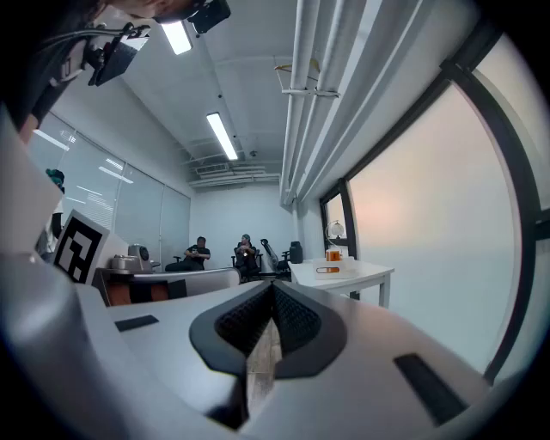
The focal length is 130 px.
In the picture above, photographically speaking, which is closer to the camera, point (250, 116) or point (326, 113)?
point (326, 113)

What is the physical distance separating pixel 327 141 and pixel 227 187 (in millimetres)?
3220

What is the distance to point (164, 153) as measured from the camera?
2312mm

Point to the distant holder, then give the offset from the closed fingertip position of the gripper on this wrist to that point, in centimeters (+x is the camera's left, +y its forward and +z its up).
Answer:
(328, 270), offset (-31.8, 57.6, -24.1)

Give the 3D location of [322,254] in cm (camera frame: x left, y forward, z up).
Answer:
(-95.1, 241.1, -70.6)

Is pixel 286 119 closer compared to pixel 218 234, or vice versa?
pixel 286 119

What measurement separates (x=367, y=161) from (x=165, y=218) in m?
3.783

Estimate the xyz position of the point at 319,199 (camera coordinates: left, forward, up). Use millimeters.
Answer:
(-923, 2564, 393)

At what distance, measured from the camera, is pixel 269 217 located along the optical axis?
3596 millimetres

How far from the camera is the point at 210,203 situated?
11.901 feet

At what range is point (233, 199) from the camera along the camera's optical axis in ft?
12.048

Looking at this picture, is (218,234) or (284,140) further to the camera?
(218,234)

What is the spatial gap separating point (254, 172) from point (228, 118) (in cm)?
148.3

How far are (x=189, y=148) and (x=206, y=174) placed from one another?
0.825 meters

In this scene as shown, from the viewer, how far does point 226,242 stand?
3.438 metres

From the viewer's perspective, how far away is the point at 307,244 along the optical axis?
2888mm

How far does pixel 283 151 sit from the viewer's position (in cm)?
313.3

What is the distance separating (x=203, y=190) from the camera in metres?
3.712
